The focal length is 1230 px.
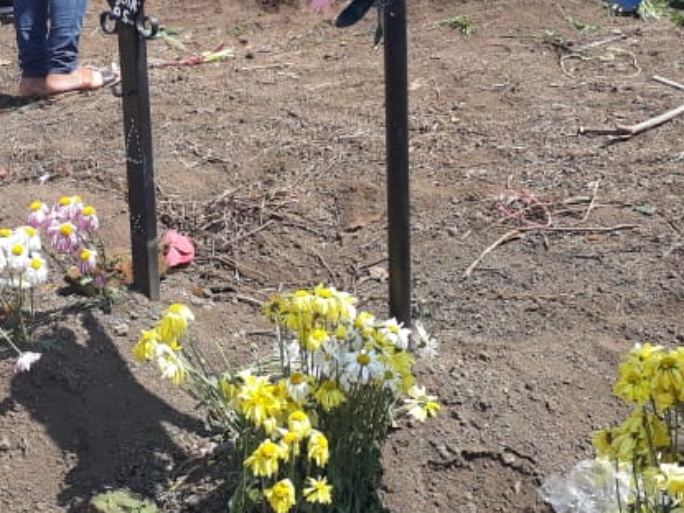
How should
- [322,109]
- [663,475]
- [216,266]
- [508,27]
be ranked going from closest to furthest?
[663,475] < [216,266] < [322,109] < [508,27]

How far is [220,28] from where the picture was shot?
7.05m

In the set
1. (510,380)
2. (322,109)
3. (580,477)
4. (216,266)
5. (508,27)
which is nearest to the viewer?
(580,477)

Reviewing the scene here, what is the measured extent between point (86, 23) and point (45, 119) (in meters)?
2.36

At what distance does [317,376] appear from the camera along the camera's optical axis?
8.24ft

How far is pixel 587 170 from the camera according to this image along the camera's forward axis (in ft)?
14.1

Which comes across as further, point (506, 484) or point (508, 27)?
point (508, 27)

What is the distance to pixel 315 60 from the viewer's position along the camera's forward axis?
19.8 feet

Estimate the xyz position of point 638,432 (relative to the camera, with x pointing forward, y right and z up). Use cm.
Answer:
(214, 50, -30)

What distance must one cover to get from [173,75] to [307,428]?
3.98m

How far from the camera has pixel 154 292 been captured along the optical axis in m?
3.52

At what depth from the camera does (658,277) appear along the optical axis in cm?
352

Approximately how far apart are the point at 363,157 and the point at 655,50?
1.71 m

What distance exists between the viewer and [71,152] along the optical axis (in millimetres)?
4760

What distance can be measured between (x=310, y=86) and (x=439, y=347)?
257cm

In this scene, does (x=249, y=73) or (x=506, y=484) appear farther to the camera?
(x=249, y=73)

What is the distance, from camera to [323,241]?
3.99 m

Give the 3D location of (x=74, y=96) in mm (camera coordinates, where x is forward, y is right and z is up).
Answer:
(5473, -1211, 725)

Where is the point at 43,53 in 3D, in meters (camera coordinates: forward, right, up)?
(5.45, -1.35, 0.92)

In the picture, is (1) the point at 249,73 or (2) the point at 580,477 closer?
(2) the point at 580,477

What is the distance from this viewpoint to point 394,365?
248 cm

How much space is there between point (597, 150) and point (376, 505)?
7.47 ft

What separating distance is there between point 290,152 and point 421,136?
0.52 meters
